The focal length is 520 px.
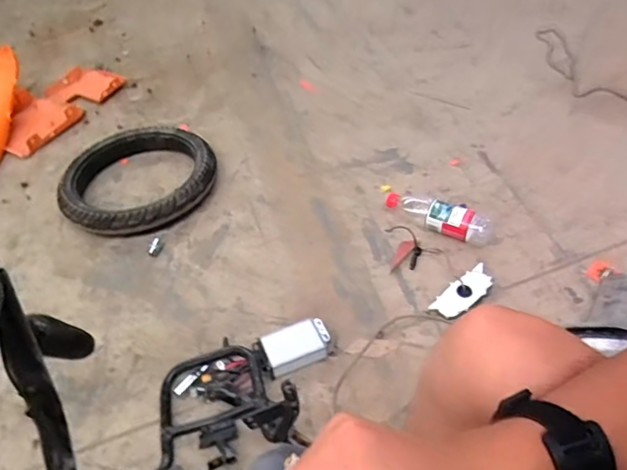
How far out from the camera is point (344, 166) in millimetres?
1274

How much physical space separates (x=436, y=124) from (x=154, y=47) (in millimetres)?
1009

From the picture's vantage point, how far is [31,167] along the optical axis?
4.473 ft

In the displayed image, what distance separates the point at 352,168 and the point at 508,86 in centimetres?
58.1

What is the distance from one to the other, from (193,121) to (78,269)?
0.58 m

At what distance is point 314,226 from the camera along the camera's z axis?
1128 millimetres

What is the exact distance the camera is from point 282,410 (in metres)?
0.70

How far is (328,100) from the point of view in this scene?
148.2 cm

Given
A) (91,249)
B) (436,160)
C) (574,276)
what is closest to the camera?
(574,276)

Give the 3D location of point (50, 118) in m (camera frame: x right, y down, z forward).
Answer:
(-0.751, -0.331, 1.481)

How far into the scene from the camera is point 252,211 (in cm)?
117.5

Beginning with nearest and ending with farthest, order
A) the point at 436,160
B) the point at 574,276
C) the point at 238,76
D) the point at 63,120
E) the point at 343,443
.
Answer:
the point at 343,443 < the point at 574,276 < the point at 436,160 < the point at 63,120 < the point at 238,76

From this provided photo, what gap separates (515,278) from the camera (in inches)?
38.93

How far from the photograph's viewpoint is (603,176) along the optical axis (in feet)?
3.87

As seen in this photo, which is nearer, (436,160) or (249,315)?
(249,315)

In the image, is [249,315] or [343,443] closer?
[343,443]

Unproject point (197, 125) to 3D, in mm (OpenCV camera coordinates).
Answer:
(-331, -313, 1479)

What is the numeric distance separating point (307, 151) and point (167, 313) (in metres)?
0.55

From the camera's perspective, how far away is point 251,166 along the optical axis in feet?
4.22

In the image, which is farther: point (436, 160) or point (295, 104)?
point (295, 104)

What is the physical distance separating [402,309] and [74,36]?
5.411 feet

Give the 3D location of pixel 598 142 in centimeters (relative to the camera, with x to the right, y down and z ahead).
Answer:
(69.9, -22.7, 127.2)

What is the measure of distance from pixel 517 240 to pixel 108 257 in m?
0.86
